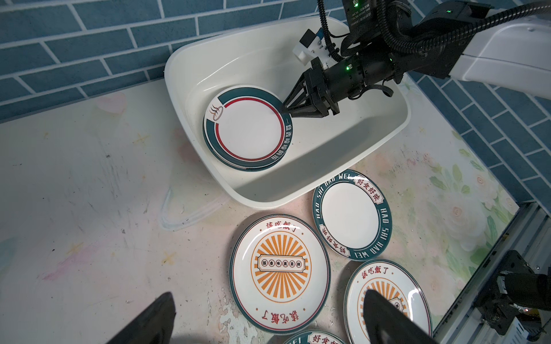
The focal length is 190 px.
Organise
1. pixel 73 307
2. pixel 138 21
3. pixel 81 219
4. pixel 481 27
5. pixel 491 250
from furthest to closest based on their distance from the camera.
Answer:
pixel 491 250, pixel 138 21, pixel 81 219, pixel 73 307, pixel 481 27

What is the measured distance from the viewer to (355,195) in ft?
1.39

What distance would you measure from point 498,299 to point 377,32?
54.4 cm

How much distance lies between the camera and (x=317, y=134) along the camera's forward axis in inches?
17.94

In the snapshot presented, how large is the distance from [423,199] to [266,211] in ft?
1.29

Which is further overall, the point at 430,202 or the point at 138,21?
the point at 430,202

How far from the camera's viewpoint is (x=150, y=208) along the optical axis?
1.096ft

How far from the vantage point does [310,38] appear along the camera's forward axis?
362mm

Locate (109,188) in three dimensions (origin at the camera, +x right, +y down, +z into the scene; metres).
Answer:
(-0.274, 0.009, 0.331)

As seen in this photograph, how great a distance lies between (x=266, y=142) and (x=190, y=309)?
30.1 cm

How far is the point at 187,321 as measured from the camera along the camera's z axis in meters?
0.29

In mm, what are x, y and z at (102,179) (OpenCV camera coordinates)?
(-288, -5, 334)

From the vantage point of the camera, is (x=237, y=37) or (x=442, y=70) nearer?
(x=442, y=70)

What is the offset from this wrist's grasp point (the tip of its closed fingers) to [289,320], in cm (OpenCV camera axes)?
(3.4, 16.2, 22.3)

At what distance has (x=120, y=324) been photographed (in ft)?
0.91

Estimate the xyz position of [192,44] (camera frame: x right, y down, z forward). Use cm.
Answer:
(-13.9, -23.3, 34.9)

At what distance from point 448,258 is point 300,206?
358mm

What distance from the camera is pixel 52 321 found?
26.3cm

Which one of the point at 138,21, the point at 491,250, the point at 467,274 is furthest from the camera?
the point at 491,250

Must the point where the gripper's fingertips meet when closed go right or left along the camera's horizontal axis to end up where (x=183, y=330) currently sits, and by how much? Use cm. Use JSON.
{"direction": "left", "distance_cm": 12.9}

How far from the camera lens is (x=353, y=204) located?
420 millimetres

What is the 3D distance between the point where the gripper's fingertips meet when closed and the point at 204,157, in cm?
23.2

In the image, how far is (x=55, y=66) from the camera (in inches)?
12.87

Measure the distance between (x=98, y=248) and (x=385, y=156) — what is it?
0.61 meters

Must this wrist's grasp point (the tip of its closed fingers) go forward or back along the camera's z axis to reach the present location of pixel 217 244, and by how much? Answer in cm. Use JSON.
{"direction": "forward", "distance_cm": 24.2}

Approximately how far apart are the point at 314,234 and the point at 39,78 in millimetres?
542

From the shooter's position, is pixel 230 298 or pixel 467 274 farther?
pixel 467 274
